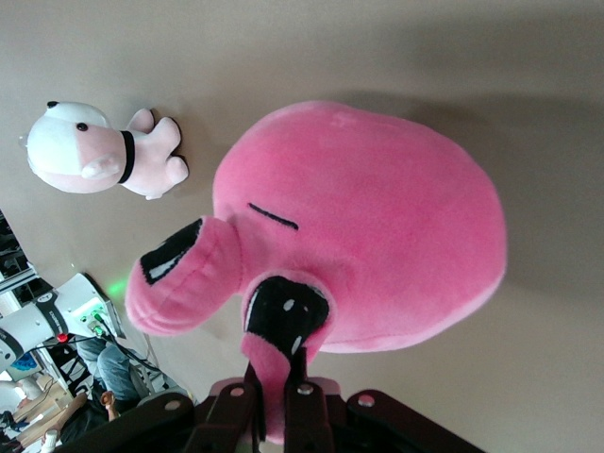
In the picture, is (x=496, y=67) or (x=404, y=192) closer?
(x=404, y=192)

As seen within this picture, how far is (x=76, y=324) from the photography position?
3.445ft

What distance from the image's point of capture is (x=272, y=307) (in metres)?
0.14

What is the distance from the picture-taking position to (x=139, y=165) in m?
0.50

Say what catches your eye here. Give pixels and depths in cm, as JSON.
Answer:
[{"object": "brown counter", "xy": [282, 57], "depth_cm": 36.8}, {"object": "pink toy", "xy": [369, 226], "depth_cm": 16.8}]

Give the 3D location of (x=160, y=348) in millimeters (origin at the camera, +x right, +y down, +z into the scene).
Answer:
(-399, 336, 1010)

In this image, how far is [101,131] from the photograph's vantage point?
1.460 ft

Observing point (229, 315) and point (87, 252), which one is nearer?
point (229, 315)

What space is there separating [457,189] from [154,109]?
48.8 centimetres

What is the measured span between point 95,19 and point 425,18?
0.49m

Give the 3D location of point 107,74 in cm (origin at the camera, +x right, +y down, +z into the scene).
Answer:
(-31.1, -24.3, 57.1)

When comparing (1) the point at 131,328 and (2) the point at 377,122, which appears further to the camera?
(1) the point at 131,328

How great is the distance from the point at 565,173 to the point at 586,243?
6.0 cm

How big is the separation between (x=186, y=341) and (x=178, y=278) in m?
0.78

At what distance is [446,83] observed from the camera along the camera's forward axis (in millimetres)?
290

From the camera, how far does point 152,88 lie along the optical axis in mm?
517

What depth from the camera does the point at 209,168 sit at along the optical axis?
52.0 cm

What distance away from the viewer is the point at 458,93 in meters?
0.29
